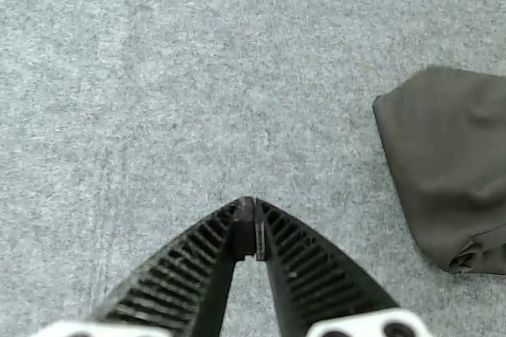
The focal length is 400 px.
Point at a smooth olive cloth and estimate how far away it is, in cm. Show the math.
Position in the image: (470, 139)
Opposite edges: (466, 72), (466, 271)
Size in pixels = 271 - 72 = 199 px
Real size ≈ 16.7 cm
Distance from the camera = focal length · real size / size in pixels = 400 · 16.7 / 199 = 33.6 cm
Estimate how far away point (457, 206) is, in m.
0.32
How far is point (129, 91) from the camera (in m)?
0.34
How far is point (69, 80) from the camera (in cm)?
34.5
